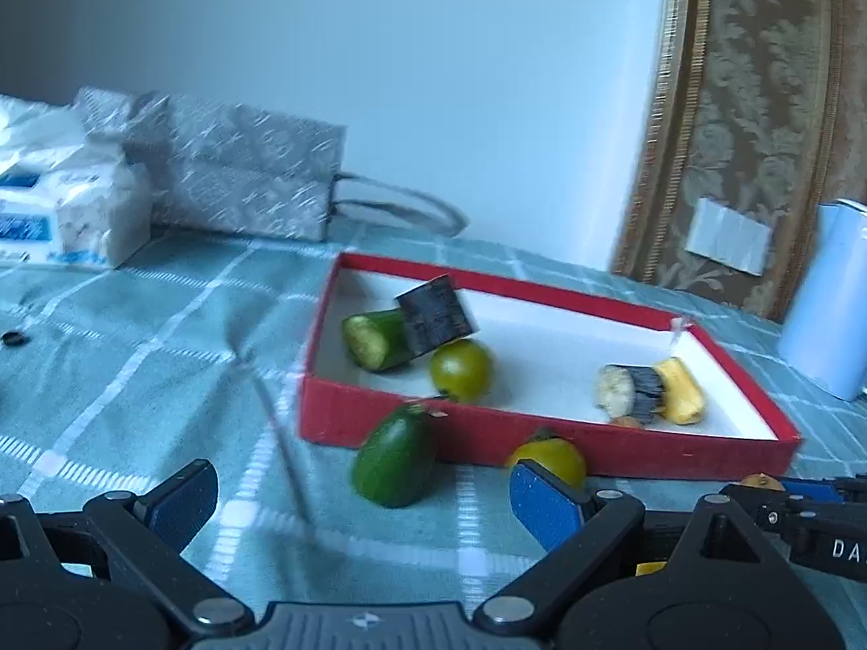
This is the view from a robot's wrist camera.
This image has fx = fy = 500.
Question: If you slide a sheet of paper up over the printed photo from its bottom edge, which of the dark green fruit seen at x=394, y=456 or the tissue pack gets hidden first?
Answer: the dark green fruit

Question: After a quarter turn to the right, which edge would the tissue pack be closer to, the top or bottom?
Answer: top

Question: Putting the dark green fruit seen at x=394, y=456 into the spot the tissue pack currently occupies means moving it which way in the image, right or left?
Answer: left

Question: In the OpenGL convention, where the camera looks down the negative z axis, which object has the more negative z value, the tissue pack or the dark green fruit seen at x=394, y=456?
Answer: the tissue pack

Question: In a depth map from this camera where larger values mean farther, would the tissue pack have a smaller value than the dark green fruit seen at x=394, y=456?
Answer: no

